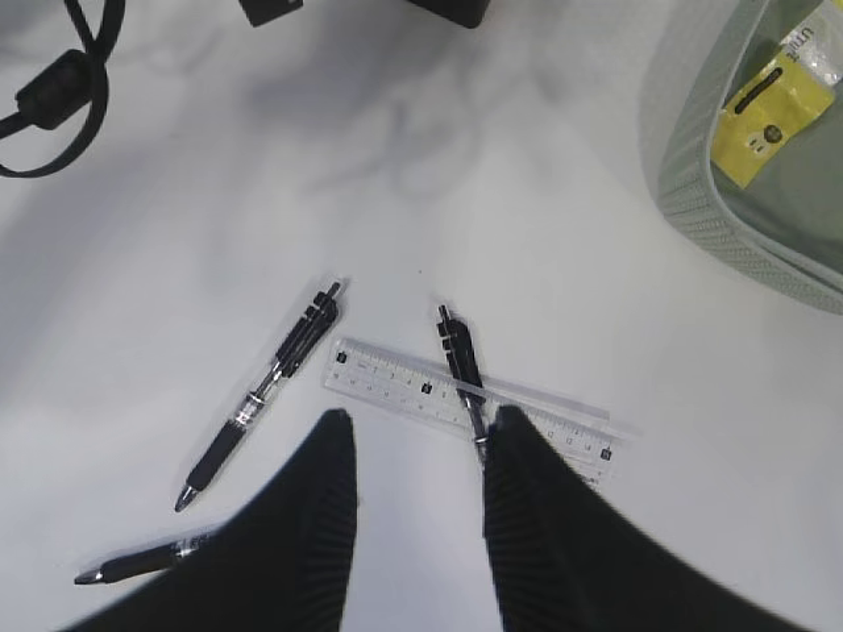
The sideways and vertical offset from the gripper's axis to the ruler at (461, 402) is 0.028 metres to the right and 0.130 metres down.
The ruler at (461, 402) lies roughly 0.239 metres from the fingertips.
